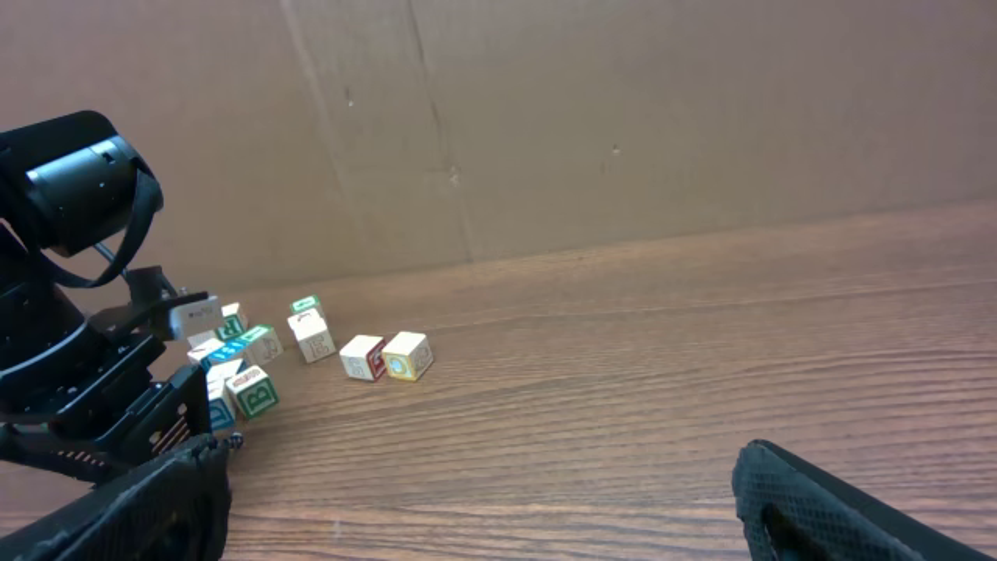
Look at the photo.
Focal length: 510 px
**Question:** If I wanted my jaws lined up with the letter cube at (407,352), how far would I slide sideways?
**Answer:** left 7.6 cm

